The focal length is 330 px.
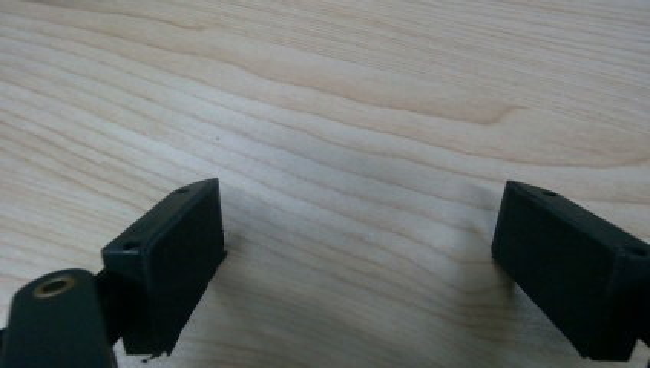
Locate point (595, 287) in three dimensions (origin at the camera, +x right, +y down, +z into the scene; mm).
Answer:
(50, 19, 61)

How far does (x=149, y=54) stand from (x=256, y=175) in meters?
0.08

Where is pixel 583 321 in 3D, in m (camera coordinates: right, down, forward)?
(0.050, 0.026, 0.063)

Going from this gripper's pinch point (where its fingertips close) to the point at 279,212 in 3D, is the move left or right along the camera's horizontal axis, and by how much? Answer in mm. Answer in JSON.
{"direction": "left", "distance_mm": 23}

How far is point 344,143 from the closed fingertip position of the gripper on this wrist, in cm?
2.3

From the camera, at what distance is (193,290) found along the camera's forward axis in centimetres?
7.4

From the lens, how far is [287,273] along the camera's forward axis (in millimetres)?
97

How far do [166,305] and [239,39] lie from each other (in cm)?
11.6

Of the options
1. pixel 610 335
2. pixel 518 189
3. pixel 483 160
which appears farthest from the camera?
pixel 483 160

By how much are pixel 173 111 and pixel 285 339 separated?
9.1 cm

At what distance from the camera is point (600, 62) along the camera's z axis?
0.13 meters

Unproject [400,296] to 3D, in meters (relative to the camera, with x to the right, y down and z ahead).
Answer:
(0.022, 0.031, 0.093)

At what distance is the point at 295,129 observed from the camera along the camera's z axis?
4.72 inches

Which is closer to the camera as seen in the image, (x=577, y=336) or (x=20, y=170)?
(x=577, y=336)

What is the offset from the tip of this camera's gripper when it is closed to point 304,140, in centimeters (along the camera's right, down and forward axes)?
(-1.6, -2.4, 0.6)

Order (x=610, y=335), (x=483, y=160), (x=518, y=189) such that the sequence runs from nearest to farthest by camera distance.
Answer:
(x=610, y=335)
(x=518, y=189)
(x=483, y=160)

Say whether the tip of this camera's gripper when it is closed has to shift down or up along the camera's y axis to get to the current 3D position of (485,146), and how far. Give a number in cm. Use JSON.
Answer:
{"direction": "up", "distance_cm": 2.2}

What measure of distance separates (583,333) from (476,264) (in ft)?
0.11

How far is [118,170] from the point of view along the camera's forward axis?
0.371 ft

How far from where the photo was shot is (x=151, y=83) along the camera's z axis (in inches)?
5.16

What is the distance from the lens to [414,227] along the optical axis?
10.3 cm

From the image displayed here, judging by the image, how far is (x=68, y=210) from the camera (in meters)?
0.11

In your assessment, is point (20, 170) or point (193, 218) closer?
point (193, 218)

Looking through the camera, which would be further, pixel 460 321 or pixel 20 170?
pixel 20 170

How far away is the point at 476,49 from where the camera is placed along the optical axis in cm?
13.7

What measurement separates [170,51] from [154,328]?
11.8 cm
